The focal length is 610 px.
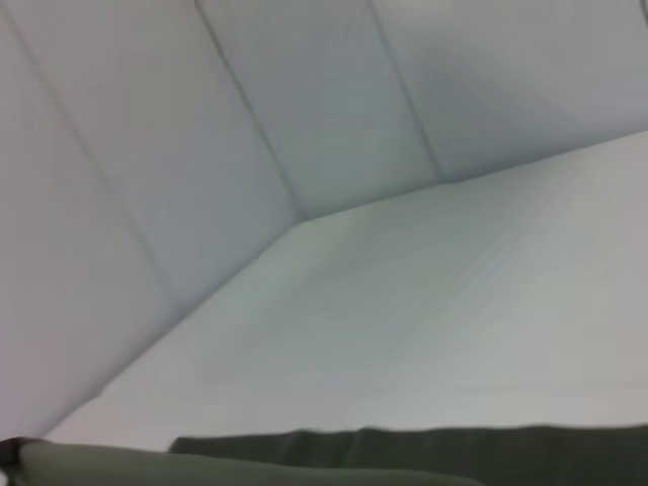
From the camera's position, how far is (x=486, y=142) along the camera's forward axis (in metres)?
1.098

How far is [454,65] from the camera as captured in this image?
1067 millimetres

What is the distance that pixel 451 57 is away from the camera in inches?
41.84

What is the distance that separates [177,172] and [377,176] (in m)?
0.401

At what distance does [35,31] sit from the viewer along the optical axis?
1023mm

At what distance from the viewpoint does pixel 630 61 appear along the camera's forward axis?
3.001ft

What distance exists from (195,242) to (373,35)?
519mm

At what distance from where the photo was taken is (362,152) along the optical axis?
1259 millimetres

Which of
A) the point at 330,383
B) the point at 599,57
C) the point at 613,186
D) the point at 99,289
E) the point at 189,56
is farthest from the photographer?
the point at 189,56

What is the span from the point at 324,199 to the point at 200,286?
0.346 meters

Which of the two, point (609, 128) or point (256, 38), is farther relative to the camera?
point (256, 38)

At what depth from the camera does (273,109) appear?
1338 mm

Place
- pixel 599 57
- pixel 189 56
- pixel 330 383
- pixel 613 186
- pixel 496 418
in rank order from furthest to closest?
1. pixel 189 56
2. pixel 599 57
3. pixel 613 186
4. pixel 330 383
5. pixel 496 418

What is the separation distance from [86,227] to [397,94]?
1.986ft

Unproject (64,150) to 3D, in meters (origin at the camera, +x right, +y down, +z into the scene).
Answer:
(-0.445, -0.160, 1.038)

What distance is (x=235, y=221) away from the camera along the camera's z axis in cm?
130.3

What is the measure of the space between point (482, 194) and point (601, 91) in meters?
0.235

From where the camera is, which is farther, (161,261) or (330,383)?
(161,261)

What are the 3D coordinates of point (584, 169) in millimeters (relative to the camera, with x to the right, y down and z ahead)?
(371, -111, 900)

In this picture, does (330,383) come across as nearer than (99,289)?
Yes

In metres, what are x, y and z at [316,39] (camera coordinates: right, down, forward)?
(-0.026, -0.401, 1.199)

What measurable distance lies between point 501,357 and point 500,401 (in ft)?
0.211

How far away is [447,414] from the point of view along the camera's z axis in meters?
0.528
